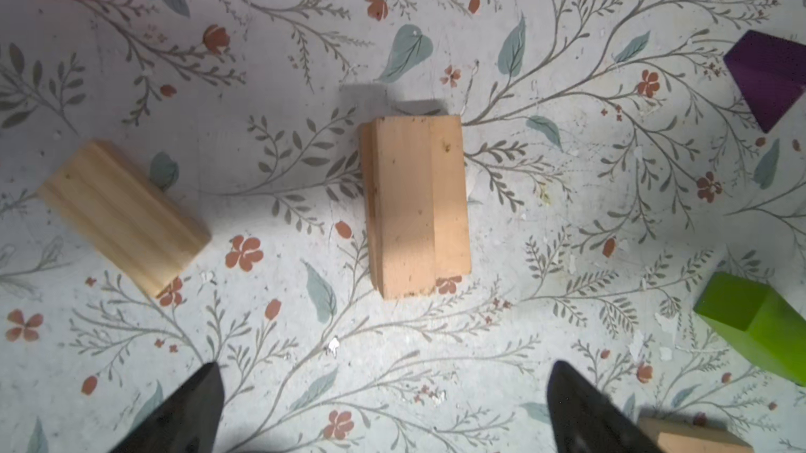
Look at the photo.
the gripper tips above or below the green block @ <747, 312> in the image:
below
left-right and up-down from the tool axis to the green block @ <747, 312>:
21.0 centimetres right, 6.9 centimetres down
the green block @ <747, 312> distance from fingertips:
23.8 centimetres
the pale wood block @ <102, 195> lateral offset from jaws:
11.4 centimetres left
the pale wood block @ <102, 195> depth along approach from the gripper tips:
6.8 centimetres
